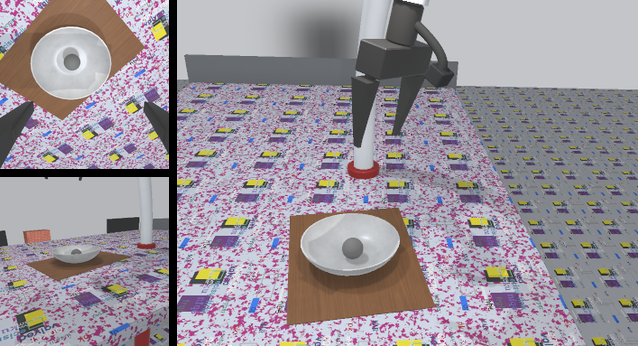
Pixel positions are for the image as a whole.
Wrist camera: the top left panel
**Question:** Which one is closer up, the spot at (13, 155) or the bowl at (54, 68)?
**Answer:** the bowl at (54, 68)

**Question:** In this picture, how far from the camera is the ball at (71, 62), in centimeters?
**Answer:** 37.3 cm

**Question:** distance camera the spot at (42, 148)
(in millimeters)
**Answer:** 595 mm

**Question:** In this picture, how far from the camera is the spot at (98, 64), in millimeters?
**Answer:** 416 mm

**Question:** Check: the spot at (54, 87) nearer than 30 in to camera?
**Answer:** yes

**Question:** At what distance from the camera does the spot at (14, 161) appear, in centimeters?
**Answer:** 61.7 cm

